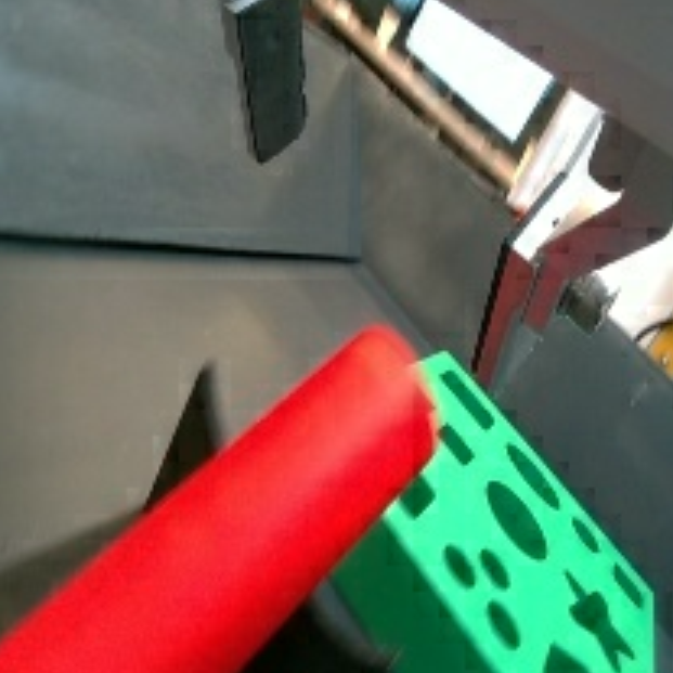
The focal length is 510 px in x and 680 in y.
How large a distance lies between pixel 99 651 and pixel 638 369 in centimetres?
54.0

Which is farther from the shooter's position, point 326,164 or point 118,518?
point 326,164

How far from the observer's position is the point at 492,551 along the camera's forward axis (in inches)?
12.22

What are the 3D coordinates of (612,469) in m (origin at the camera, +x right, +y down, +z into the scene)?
(0.288, 0.104, 0.517)

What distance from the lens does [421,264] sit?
0.62m

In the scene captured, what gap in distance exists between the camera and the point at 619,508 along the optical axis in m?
0.51

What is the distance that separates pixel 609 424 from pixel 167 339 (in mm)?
445

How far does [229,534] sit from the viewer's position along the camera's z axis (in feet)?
0.52

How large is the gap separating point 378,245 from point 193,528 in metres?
0.52

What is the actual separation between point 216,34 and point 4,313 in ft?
0.94

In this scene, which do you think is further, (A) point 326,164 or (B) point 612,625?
(A) point 326,164

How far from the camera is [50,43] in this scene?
13.57 inches

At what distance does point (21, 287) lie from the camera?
301mm

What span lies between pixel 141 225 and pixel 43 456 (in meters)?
0.18

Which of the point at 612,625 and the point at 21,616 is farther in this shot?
the point at 612,625

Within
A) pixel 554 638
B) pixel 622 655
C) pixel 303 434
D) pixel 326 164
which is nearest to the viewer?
pixel 303 434

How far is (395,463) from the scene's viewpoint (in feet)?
0.60

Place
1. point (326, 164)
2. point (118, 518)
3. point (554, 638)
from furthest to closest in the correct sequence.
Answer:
point (326, 164), point (554, 638), point (118, 518)

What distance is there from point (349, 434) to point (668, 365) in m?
0.51

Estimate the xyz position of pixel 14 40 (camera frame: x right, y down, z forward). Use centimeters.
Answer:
(-20.5, -14.2, 32.6)

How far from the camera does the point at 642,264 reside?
1.947 feet

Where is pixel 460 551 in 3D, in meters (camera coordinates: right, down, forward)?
(0.072, 0.094, 0.293)

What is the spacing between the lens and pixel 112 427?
10.87 inches
